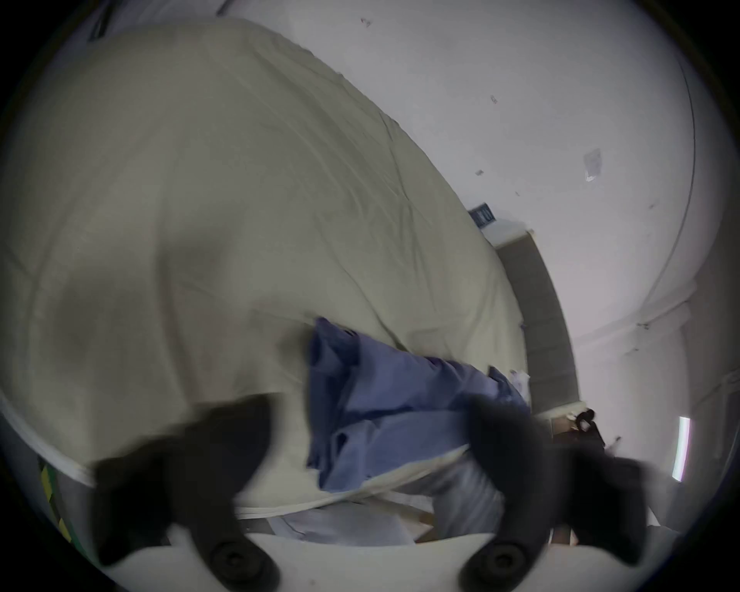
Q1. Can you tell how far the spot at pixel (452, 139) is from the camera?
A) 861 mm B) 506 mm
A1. A)

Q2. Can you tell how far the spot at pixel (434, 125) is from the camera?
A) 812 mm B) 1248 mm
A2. A)

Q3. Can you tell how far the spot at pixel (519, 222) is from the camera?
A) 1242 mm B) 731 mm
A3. A)

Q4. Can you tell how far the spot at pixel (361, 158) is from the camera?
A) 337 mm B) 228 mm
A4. A)

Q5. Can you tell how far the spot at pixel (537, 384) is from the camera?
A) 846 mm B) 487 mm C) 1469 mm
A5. A)

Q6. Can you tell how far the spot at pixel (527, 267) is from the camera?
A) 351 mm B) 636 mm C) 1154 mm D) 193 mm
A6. C)

